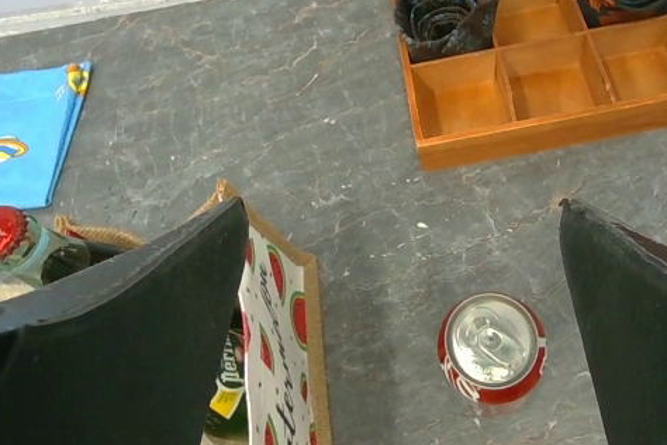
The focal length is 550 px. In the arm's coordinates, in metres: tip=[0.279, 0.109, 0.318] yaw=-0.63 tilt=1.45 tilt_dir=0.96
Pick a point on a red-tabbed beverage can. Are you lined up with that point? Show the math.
Red-tabbed beverage can: pixel (490, 347)
Going straight down, the gripper lands at: (459, 364)
Gap right in the picture ≈ 0.019 m
Gap up in the picture ≈ 0.009 m
Picture right, in the arm's axes = (cos(yaw), sin(yaw)) = (cos(-0.63), sin(-0.63)) = (0.808, -0.589)
Picture up, in the arm's axes = (-sin(yaw), cos(yaw)) = (0.589, 0.808)
Move = gap right * picture right + gap up * picture up = 0.019 * (0.808, -0.589) + 0.009 * (0.589, 0.808) = (0.021, -0.004) m
New position = tip + move = (0.279, 0.109) + (0.021, -0.004) = (0.300, 0.105) m
Length of the move = sqrt(0.021^2 + (-0.004)^2) = 0.021 m
Lined up (within 0.02 m)? 0.021 >= 0.02, so no
